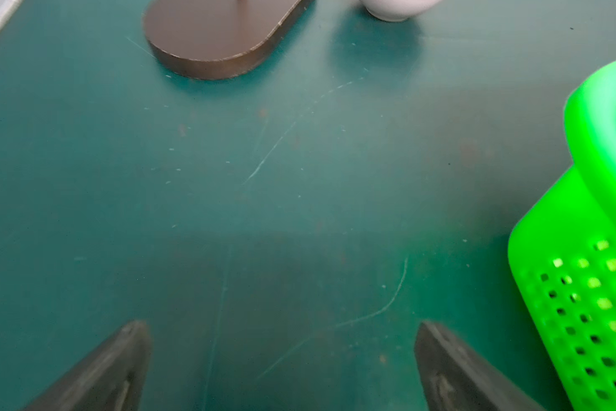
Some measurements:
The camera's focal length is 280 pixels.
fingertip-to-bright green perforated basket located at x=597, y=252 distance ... 12.6 centimetres
